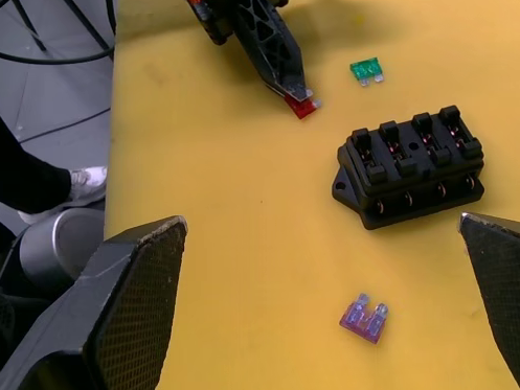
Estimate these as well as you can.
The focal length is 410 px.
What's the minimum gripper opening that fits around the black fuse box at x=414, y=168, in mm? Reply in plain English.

About 49 mm.

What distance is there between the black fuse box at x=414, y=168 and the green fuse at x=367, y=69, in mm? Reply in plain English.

That's roughly 103 mm.

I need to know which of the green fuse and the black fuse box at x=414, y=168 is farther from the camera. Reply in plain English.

That's the green fuse.

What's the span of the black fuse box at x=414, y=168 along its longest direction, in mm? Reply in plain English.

76 mm end to end.

